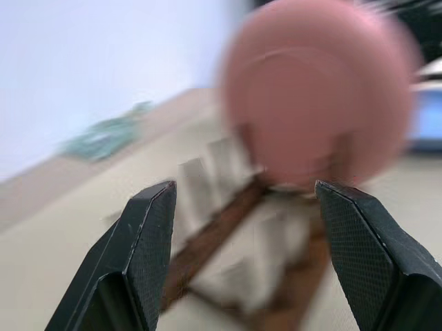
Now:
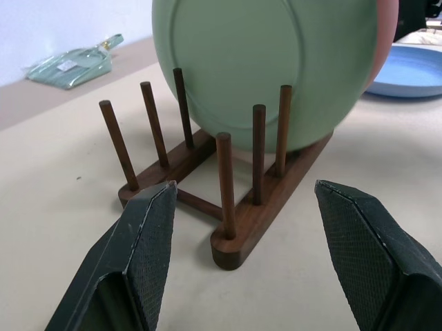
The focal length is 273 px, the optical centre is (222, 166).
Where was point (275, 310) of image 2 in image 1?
out of view
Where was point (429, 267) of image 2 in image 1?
on the gripper
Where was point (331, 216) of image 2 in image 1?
on the gripper
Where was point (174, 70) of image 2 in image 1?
moved
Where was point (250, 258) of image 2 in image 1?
out of view
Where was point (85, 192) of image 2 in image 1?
hidden
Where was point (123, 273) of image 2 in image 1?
on the gripper
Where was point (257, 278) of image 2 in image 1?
out of view
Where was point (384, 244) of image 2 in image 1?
on the gripper
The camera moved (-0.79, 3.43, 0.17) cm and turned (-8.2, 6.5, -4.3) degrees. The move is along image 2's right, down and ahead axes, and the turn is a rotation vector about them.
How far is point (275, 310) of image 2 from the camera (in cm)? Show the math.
Match in image 1: out of view, so can't triangulate
Depth ≈ 15.8 cm
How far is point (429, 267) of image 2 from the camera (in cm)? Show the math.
Match in image 1: it moves with the camera, so can't triangulate
Depth ≈ 5.8 cm
